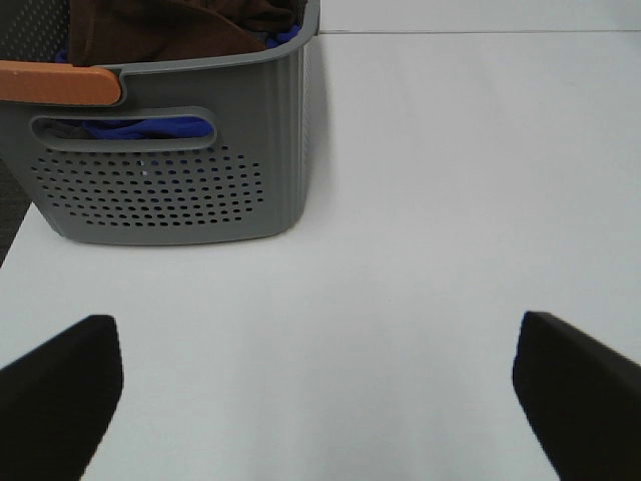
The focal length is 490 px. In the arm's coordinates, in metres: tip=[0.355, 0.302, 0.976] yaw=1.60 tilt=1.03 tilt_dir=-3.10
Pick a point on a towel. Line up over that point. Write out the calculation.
Towel: at (181, 24)
Spot straight below the gripper: below the image
Error right in the image ≈ -0.125 m
Error up in the image ≈ 0.378 m
Image right, in the arm's axes = (cos(yaw), sin(yaw)) = (cos(1.60), sin(1.60)) = (-0.029, 1.000)
Image up, in the arm's axes = (-sin(yaw), cos(yaw)) = (-1.000, -0.029)
Move = error right × image right + error up × image up = -0.125 × (-0.029, 1.000) + 0.378 × (-1.000, -0.029) = (-0.374, -0.136) m
New position = tip + move = (0.355, 0.302) + (-0.374, -0.136) = (-0.019, 0.166) m
Length of the move = √((-0.374)² + (-0.136)²) = 0.398 m
Lined up before moving (within 0.02 m)? 0.398 ≥ 0.02, so no
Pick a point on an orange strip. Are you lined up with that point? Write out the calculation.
Orange strip: at (60, 82)
Spot straight below the gripper: below the image
Error right in the image ≈ -0.148 m
Error up in the image ≈ 0.192 m
Image right, in the arm's axes = (cos(yaw), sin(yaw)) = (cos(1.60), sin(1.60)) = (-0.029, 1.000)
Image up, in the arm's axes = (-sin(yaw), cos(yaw)) = (-1.000, -0.029)
Move = error right × image right + error up × image up = -0.148 × (-0.029, 1.000) + 0.192 × (-1.000, -0.029) = (-0.188, -0.154) m
New position = tip + move = (0.355, 0.302) + (-0.188, -0.154) = (0.167, 0.148) m
Length of the move = √((-0.188)² + (-0.154)²) = 0.243 m
Lined up (within 0.02 m)? 0.243 ≥ 0.02, so no
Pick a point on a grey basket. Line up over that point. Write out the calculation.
Grey basket: at (201, 191)
Spot straight below the gripper: below the image
Error right in the image ≈ -0.090 m
Error up in the image ≈ 0.206 m
Image right, in the arm's axes = (cos(yaw), sin(yaw)) = (cos(1.60), sin(1.60)) = (-0.029, 1.000)
Image up, in the arm's axes = (-sin(yaw), cos(yaw)) = (-1.000, -0.029)
Move = error right × image right + error up × image up = -0.090 × (-0.029, 1.000) + 0.206 × (-1.000, -0.029) = (-0.203, -0.096) m
New position = tip + move = (0.355, 0.302) + (-0.203, -0.096) = (0.152, 0.206) m
Length of the move = √((-0.203)² + (-0.096)²) = 0.225 m
Lined up before moving (within 0.02 m)? 0.225 ≥ 0.02, so no
